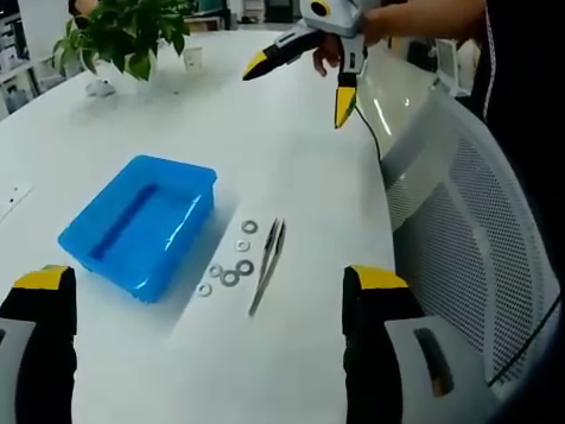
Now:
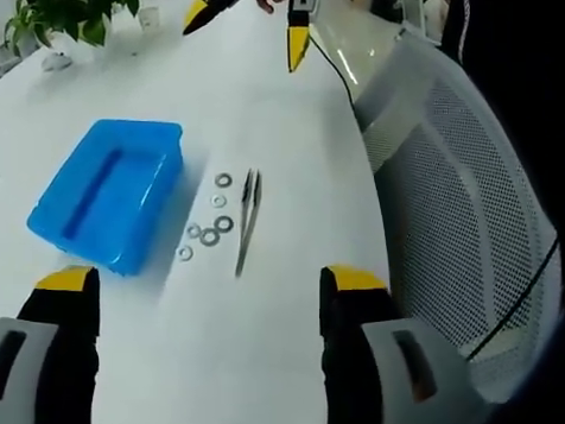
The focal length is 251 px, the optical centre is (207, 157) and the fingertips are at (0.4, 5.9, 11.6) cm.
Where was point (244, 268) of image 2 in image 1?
[259, 309]
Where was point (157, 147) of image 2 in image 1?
[191, 189]
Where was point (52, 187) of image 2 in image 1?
[87, 210]
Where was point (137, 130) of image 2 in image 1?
[174, 169]
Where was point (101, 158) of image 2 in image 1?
[136, 190]
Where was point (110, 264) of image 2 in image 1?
[133, 289]
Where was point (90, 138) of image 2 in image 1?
[129, 170]
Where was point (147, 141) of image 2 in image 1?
[183, 182]
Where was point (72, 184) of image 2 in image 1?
[107, 211]
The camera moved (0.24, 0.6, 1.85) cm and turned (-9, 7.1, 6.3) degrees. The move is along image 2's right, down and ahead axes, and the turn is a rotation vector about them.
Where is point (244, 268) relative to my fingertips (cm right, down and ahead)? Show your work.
In image 1: (259, 309)
Lens distortion: too large to triangulate
Estimated depth ≈ 20.9 cm
Right of the camera ≈ 3.3 cm
Down from the camera ≈ 10.0 cm
Offset = (right, down, depth) − fingertips = (3.3, 10.0, 20.9) − (0.4, 5.9, 11.6) = (2.9, 4.1, 9.3) cm
Would the fingertips close on that exact spot? no
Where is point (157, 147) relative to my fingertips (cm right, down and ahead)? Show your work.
In image 1: (191, 189)
Lens distortion: small
With the camera's turn undone = (191, 189) rotated by (9, -7.1, -6.3) degrees = (161, 153)
Parallax in y = 153 − 147 = 6 px, too small to triangulate
Estimated depth ≈ 30.1 cm
Right of the camera = (x − centre x) × depth / focal length = (157 − 207) × 30.1 / 251 = -6.0 cm
Down from the camera = (y − centre y) × depth / focal length = (147 − 157) × 30.1 / 251 = -1.2 cm
Offset = (right, down, depth) − fingertips = (-6.0, -1.2, 30.1) − (0.4, 5.9, 11.6) = (-6.4, -7.1, 18.5) cm
Would the fingertips close on that exact spot? no
